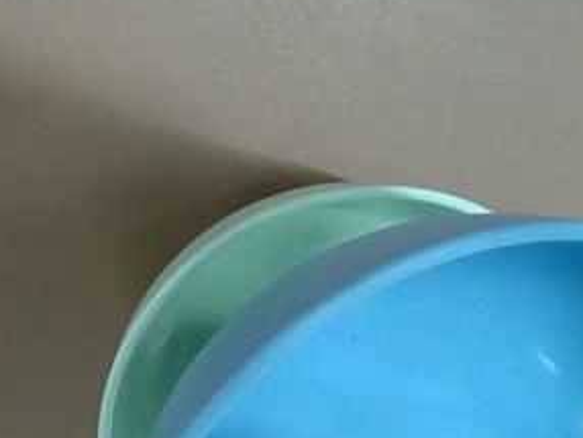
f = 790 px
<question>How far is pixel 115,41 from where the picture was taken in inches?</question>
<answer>It's about 9 inches away.</answer>
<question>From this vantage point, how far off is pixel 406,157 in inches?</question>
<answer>I'd estimate 10 inches.</answer>
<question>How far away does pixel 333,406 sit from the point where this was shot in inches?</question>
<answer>Around 7 inches.</answer>
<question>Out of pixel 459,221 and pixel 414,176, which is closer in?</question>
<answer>That's pixel 459,221.</answer>
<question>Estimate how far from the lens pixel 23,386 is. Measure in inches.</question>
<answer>The depth is 9 inches.</answer>
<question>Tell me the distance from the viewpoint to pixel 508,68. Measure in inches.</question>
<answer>10 inches or so.</answer>
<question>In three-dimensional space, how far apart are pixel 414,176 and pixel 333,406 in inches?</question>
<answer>~4 inches</answer>
